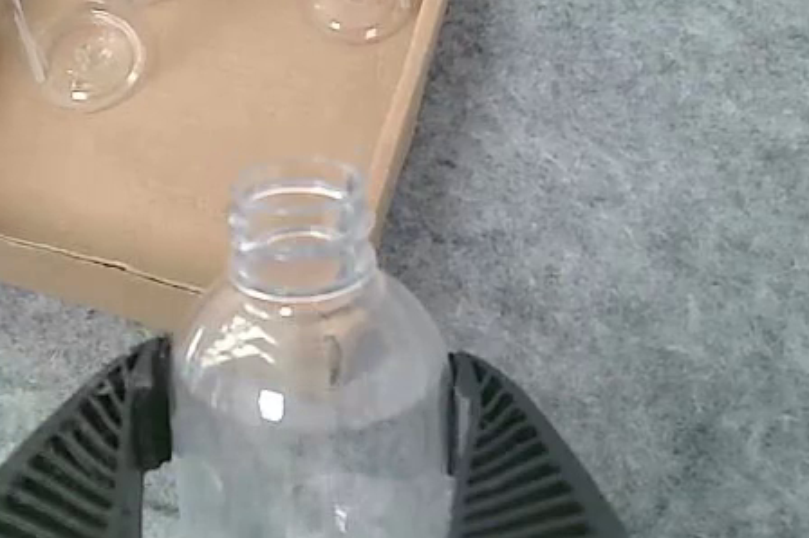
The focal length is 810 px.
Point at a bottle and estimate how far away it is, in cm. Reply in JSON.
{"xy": [309, 445], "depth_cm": 12.9}
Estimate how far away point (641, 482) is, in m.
0.217
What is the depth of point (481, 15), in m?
0.287
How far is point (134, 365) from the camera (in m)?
0.130
